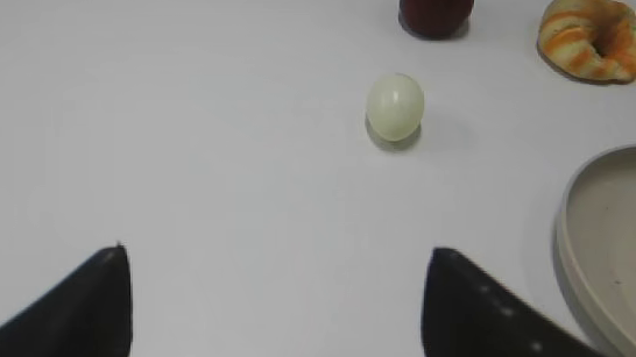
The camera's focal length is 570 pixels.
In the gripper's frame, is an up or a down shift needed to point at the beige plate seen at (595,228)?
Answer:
down
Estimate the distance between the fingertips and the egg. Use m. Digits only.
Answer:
0.365
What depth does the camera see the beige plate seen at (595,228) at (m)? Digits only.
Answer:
0.419
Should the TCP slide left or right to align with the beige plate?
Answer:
right
